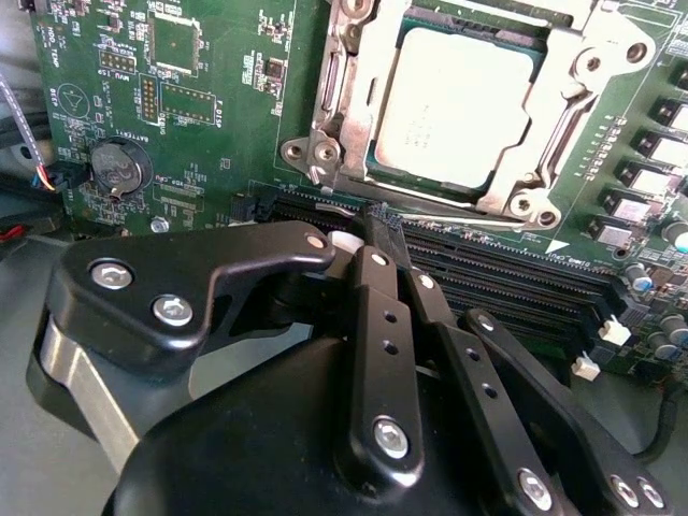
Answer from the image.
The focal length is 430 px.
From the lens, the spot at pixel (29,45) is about 16.3 cm away.
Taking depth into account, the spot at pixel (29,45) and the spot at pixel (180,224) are 8.8 cm apart.
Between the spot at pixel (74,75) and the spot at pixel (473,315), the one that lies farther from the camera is the spot at pixel (74,75).
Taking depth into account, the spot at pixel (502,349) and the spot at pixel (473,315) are 1.4 cm apart.
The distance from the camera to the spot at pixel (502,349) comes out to 10.7 cm.
